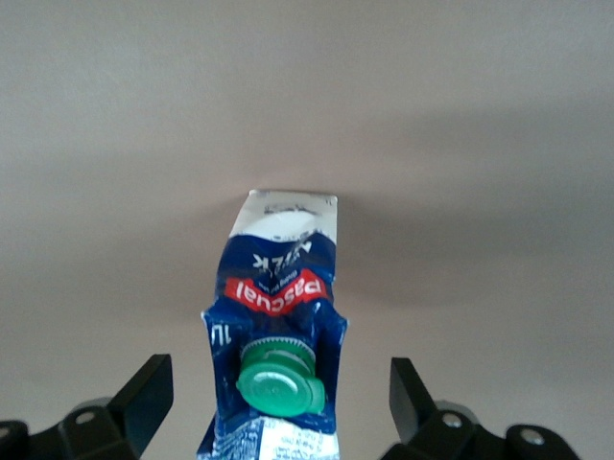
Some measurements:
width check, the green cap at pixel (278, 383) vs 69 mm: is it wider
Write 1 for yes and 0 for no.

0

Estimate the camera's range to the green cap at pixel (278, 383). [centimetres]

13.5 cm

